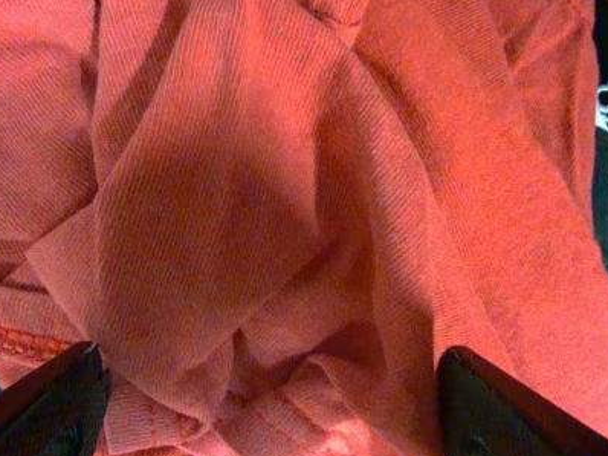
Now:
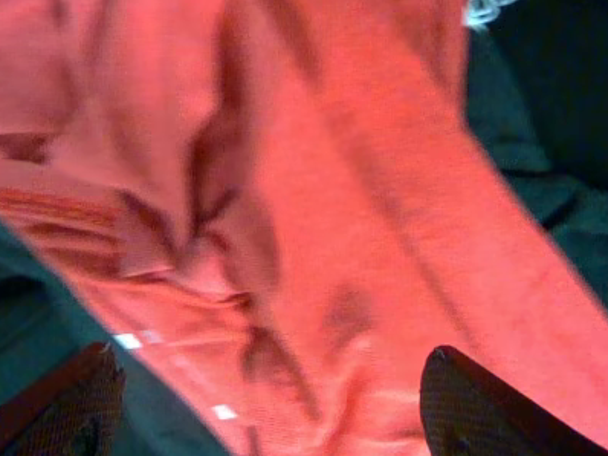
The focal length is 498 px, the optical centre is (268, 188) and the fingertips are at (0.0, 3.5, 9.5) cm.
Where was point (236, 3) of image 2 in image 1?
[353, 96]
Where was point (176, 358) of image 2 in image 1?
out of view
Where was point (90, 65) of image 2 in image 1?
[123, 157]
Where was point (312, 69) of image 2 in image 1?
[435, 184]
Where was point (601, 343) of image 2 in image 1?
out of view
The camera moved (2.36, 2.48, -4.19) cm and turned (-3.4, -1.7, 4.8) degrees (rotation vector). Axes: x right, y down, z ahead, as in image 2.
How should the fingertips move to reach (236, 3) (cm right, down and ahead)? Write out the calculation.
Same point in image 1: (353, 96)
Lens distortion: small
With the camera's turn undone = (353, 96) rotated by (3.4, 1.7, -4.8) degrees = (360, 57)
Parallax in x = 360 - 236 = 124 px
Pixels from centre = 360 - 268 = 92 px
Depth = (focal length · move right - pixels from centre · move ahead) / parallax = (498 · 2.36 - 92 · (-4.19)) / 124 = (1175.28 - (-385.48)) / 124 = 1560.76 / 124 = 12.6 cm
Right of the camera = (x - centre x) · depth / focal length = (236 - 268) · 12.6 / 498 = -0.8 cm
Down from the camera = (y - centre y) · depth / focal length = (3 - 188) · 12.6 / 498 = -4.7 cm
Offset = (right, down, depth) - fingertips = (-0.8, -4.7, 12.6) - (0.0, 3.5, 9.5) = (-0.8, -8.2, 3.1) cm
Between the fingers? no
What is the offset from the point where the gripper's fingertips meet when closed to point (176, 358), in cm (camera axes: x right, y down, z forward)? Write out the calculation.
Same point in image 1: out of view, so can't triangulate
Depth ≈ 16.0 cm
Right of the camera = (x - centre x) · depth / focal length = (176 - 268) · 16.0 / 498 = -3.0 cm
Down from the camera = (y - centre y) · depth / focal length = (358 - 188) · 16.0 / 498 = 5.5 cm
Offset = (right, down, depth) - fingertips = (-3.0, 5.5, 16.0) - (0.0, 3.5, 9.5) = (-3.0, 2.0, 6.5) cm
Between the fingers? no
